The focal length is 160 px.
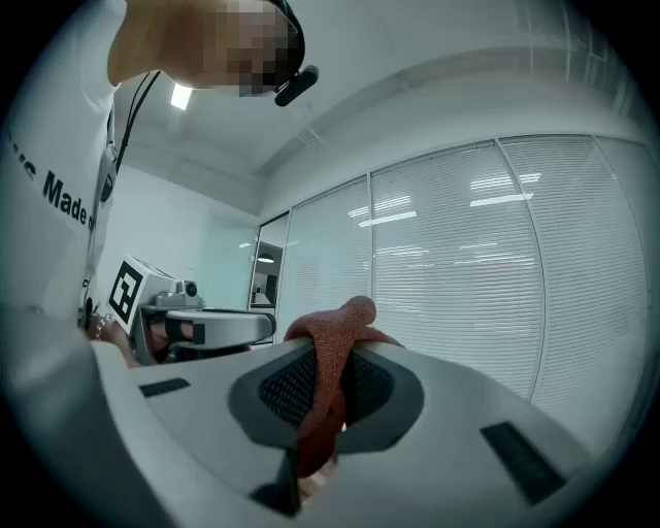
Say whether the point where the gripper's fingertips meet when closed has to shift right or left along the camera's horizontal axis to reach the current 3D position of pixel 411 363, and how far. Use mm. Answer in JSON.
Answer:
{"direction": "right", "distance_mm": 48}

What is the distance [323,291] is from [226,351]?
685 millimetres

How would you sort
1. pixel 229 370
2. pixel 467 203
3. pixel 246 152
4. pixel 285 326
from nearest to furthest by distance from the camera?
pixel 229 370, pixel 467 203, pixel 285 326, pixel 246 152

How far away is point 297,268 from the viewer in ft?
2.98

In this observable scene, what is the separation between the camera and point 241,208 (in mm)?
1374

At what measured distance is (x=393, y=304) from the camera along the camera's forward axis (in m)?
0.59

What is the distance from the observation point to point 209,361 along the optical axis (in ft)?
0.20

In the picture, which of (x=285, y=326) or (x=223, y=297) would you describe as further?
(x=223, y=297)

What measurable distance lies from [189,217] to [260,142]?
1002 mm

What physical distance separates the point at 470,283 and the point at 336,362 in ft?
1.95

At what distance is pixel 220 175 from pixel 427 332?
212.5 cm

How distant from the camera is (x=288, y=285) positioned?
0.95 m

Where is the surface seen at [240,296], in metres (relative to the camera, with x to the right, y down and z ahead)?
(-0.823, 0.315, 1.293)

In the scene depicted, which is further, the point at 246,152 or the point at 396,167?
the point at 246,152

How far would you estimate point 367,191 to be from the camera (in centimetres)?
67.8

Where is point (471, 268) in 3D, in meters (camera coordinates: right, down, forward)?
(0.491, 0.023, 0.433)

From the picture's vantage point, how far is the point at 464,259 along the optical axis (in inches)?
17.70

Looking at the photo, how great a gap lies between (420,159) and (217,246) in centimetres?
181.2

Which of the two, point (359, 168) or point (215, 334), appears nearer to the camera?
point (215, 334)

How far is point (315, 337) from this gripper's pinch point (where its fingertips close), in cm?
1.1

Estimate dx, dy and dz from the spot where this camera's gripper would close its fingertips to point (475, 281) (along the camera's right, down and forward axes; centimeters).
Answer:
(51.0, 1.3, 31.6)

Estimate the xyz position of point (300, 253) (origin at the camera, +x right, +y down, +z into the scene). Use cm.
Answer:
(-17.8, -5.3, 90.5)

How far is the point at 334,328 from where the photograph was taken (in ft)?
0.32

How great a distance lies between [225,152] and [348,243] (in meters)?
1.82

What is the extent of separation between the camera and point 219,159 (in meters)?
1.33

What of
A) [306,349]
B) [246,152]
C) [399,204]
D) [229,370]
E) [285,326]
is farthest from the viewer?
[246,152]

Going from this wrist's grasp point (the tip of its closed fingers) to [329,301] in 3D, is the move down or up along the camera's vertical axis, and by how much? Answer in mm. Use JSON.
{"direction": "down", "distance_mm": 146}
